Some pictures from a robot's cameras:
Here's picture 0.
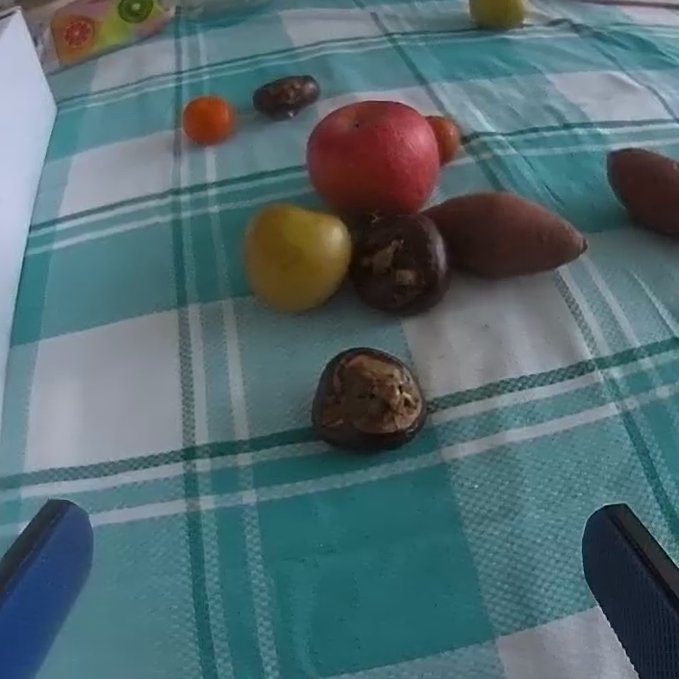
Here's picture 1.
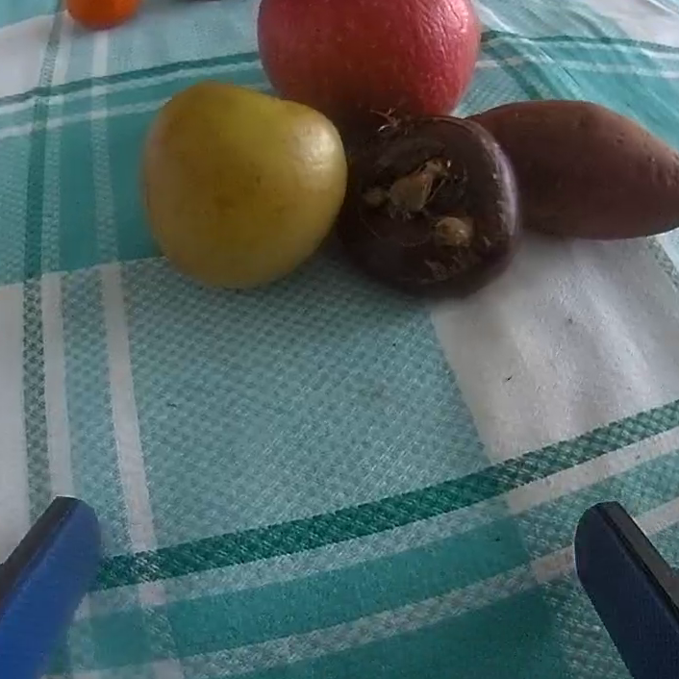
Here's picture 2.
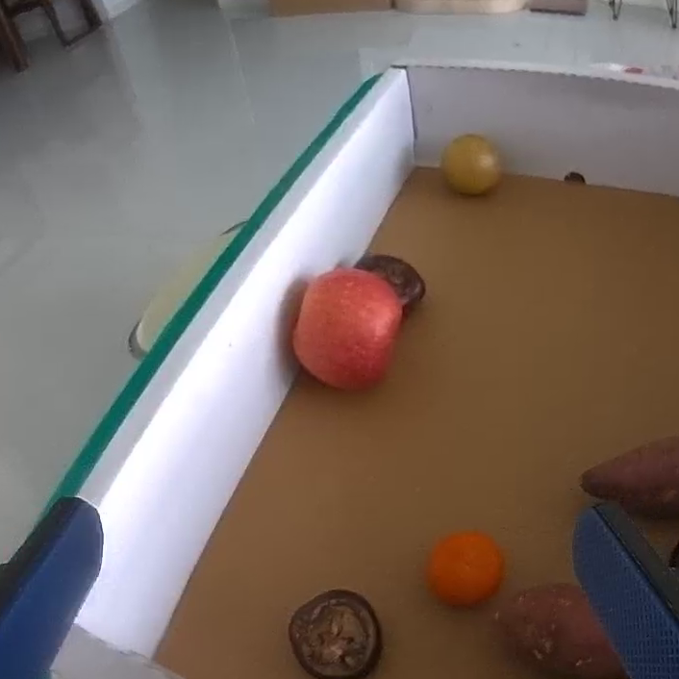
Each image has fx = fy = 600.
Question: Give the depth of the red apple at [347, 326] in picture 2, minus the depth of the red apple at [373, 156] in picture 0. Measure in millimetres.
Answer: 50

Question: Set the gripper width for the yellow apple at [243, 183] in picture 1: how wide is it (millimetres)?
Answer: 44

